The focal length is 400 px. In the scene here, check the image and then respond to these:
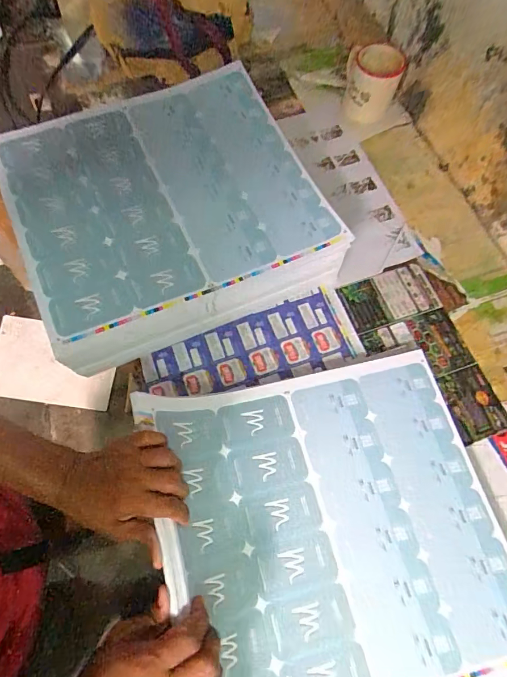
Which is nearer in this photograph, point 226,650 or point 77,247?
point 226,650

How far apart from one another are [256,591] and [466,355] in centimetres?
43.0

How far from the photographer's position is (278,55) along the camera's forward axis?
2.560ft

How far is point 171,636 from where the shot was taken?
0.325 m

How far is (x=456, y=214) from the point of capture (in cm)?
67.3

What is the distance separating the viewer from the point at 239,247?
0.533 m

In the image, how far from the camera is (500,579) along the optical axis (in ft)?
1.494

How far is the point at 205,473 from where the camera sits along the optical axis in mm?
448

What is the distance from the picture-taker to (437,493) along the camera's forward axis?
0.491 m

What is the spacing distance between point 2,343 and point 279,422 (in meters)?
1.297

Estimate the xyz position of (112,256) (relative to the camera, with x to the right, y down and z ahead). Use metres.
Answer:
(-0.182, -0.104, 0.500)

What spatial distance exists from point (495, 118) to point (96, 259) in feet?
2.001

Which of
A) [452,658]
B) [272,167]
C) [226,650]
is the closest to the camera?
[226,650]

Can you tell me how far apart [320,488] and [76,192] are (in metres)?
0.510

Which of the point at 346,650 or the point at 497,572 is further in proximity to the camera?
the point at 497,572

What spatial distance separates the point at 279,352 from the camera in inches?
22.34

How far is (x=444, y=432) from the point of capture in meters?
0.517

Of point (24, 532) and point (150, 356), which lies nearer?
point (24, 532)

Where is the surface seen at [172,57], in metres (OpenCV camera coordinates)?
(-0.149, -0.504, 0.726)

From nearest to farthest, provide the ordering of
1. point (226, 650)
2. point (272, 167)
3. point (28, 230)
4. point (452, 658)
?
1. point (226, 650)
2. point (452, 658)
3. point (28, 230)
4. point (272, 167)

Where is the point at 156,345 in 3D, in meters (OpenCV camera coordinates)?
(-0.133, 0.010, 0.530)

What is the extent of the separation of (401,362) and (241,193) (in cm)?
31.9

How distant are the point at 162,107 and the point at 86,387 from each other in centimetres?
104.2
